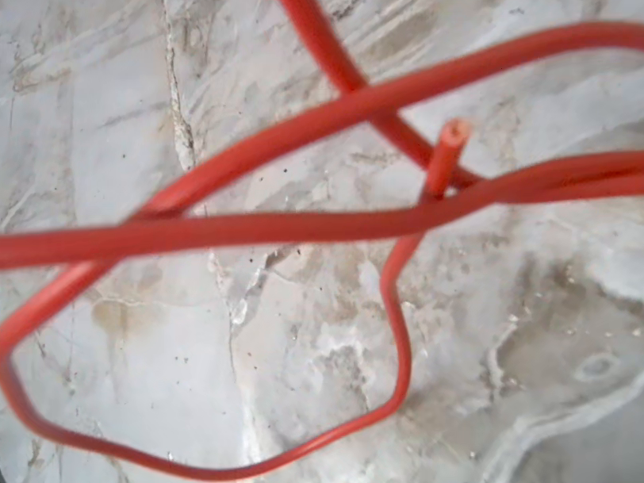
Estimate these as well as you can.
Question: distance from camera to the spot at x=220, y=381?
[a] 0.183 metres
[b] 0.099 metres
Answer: a

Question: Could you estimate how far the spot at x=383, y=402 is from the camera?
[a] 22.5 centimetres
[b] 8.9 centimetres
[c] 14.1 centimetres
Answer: c

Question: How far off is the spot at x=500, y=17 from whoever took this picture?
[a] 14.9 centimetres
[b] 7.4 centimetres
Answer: a

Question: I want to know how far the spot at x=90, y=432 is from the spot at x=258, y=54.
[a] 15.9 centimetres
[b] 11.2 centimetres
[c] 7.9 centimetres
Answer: a

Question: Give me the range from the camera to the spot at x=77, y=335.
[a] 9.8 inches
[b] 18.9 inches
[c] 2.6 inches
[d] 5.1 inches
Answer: a

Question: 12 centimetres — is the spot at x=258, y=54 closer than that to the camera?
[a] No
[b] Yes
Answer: a

